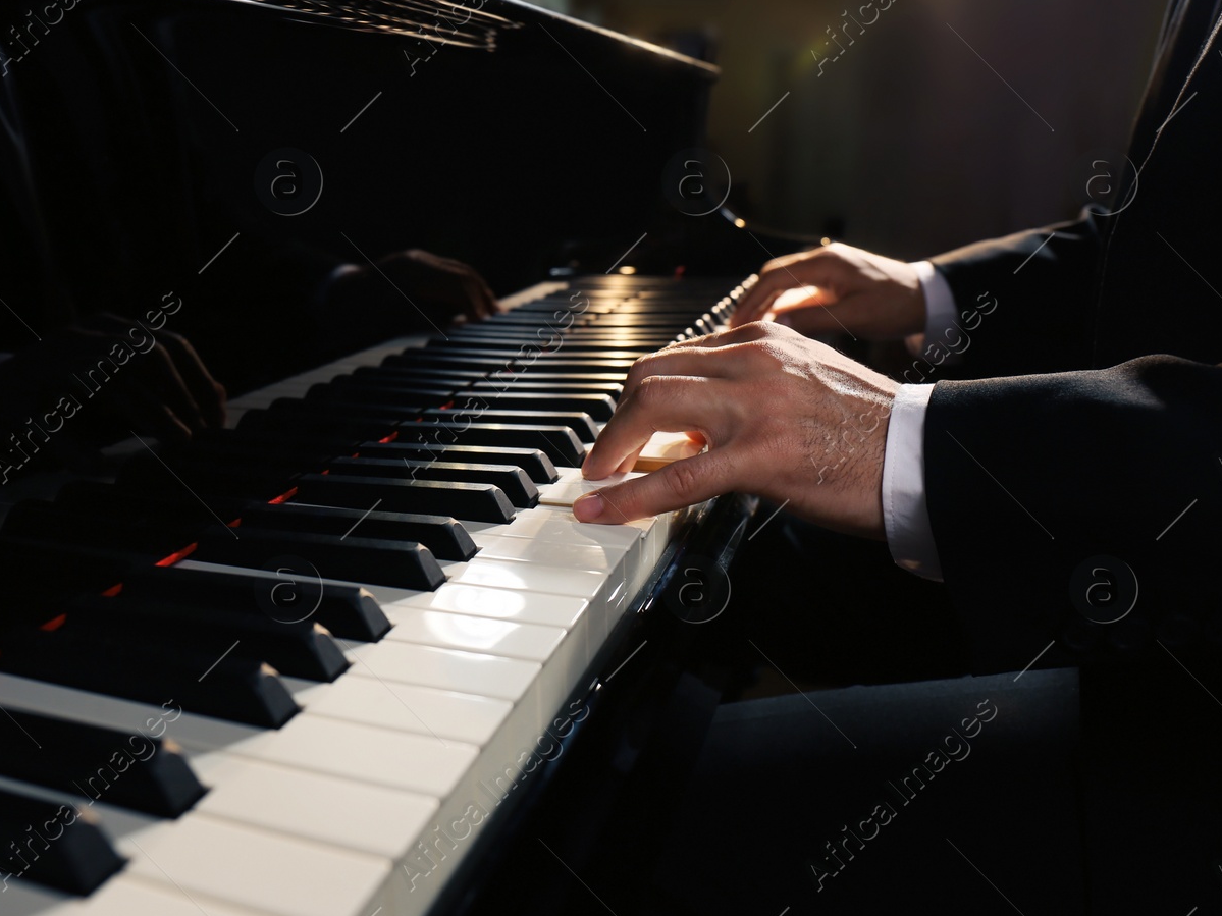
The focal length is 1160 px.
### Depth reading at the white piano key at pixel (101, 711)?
approximately 30.6 cm

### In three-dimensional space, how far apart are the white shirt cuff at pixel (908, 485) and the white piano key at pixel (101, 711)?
approximately 31.1 cm

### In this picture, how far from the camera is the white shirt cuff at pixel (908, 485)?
approximately 45.6 cm

